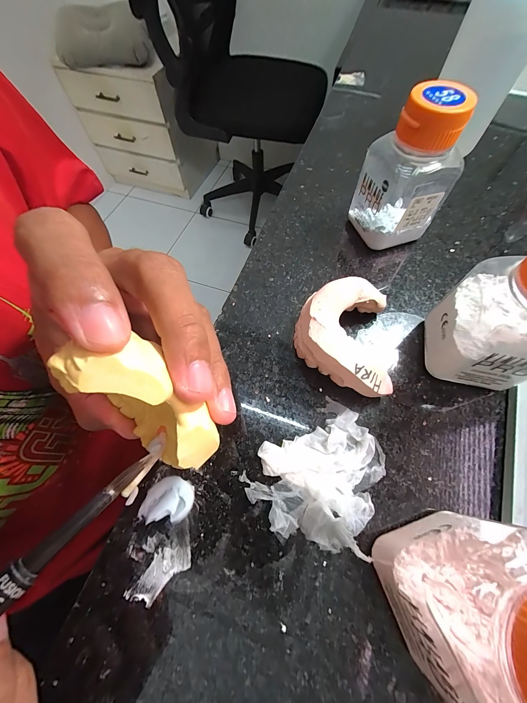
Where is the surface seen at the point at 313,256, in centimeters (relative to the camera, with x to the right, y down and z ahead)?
(3.3, -6.4, 17.5)

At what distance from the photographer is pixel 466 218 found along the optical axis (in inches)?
7.34

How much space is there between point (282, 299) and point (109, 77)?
4.861 ft

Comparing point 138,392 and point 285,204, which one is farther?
point 285,204

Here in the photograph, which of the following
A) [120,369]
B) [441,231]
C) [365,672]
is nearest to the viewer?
[120,369]

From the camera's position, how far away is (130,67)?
100.4 cm

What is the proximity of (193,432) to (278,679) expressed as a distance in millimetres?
93

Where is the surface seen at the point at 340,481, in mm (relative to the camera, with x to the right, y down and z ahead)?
(35, 59, 118)

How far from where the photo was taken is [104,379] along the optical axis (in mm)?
70

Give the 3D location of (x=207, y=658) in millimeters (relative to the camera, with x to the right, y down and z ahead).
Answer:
(-20, 111, 95)

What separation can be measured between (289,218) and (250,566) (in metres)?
0.203

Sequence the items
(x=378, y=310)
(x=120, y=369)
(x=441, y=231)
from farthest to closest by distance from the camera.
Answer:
1. (x=441, y=231)
2. (x=378, y=310)
3. (x=120, y=369)

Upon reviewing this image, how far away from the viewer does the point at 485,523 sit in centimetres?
8.6

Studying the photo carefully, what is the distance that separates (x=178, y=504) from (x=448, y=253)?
0.215 m

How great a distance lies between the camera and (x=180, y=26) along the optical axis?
0.737 meters

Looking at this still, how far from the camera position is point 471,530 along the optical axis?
8.8 centimetres

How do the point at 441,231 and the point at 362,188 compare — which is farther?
the point at 441,231

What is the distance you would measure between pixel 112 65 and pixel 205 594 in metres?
1.595

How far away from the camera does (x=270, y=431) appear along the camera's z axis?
12.9 centimetres

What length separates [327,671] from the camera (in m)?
0.093

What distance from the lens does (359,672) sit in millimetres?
93

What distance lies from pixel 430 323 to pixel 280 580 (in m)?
0.136

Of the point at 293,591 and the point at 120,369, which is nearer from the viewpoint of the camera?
the point at 120,369
